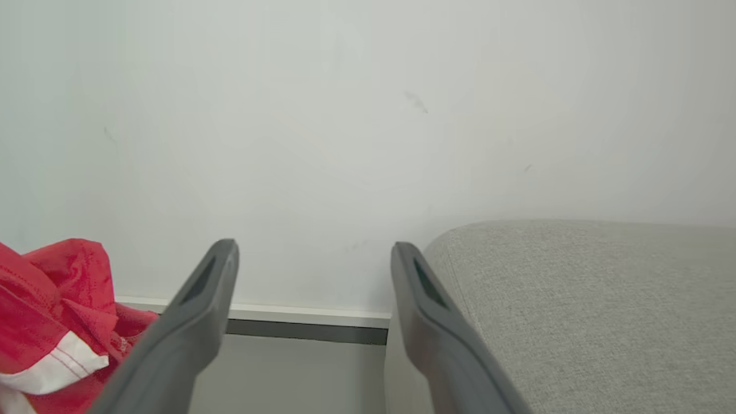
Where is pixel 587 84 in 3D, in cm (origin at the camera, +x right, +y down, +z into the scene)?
(27.3, -15.5, 52.4)

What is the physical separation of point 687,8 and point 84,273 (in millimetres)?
686

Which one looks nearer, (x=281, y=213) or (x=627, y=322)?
(x=627, y=322)

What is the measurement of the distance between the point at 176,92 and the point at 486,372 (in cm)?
54.2

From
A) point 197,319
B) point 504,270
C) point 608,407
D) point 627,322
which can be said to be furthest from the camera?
point 504,270

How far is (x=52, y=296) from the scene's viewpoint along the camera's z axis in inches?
8.71

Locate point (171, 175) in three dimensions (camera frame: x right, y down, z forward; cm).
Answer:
(-29.6, -4.8, 54.7)

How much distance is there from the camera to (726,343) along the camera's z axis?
0.268 meters

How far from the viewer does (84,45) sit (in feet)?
1.509

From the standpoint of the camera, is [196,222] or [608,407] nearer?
[608,407]

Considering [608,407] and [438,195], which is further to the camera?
[438,195]

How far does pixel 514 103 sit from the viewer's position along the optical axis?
0.530 metres

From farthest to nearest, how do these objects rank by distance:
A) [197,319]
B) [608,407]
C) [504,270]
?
[504,270] → [608,407] → [197,319]

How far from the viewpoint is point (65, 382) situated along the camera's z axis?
0.203 m

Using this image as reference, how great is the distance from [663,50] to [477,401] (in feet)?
1.981

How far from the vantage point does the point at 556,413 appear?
237 mm

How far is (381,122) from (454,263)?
0.228m

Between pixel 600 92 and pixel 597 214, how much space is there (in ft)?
0.597

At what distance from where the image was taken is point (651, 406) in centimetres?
23.2

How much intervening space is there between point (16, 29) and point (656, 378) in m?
0.745

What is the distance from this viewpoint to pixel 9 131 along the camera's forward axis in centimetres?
50.0

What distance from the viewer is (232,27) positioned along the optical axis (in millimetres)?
466

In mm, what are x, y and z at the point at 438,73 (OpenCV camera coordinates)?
(86, -168, 509)
